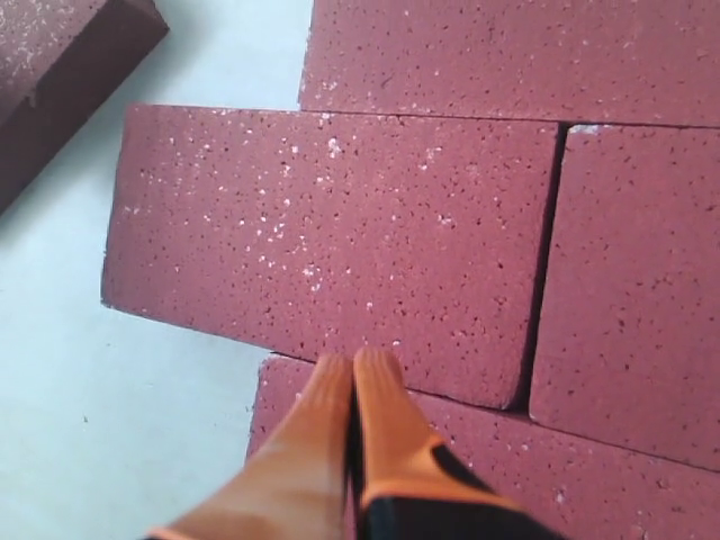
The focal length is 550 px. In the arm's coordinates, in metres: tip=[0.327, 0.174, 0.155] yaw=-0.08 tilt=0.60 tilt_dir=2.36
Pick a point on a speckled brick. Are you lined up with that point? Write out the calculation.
Speckled brick: at (626, 376)
Spot straight below the gripper: (486, 331)
Error right in the image ≈ 0.051 m
Error up in the image ≈ -0.013 m
Image right, in the arm's axes = (cos(yaw), sin(yaw)) = (cos(-0.08), sin(-0.08)) = (0.997, -0.080)
Image up, in the arm's axes = (-sin(yaw), cos(yaw)) = (0.080, 0.997)
Move = error right × image right + error up × image up = 0.051 × (0.997, -0.080) + (-0.013) × (0.080, 0.997) = (0.050, -0.017) m
Goal = tip + move = (0.327, 0.174) + (0.050, -0.017) = (0.377, 0.157) m
Distance to move = √(0.050² + (-0.017)²) = 0.053 m
Lined up (within 0.02 m)? 0.053 ≥ 0.02, so no
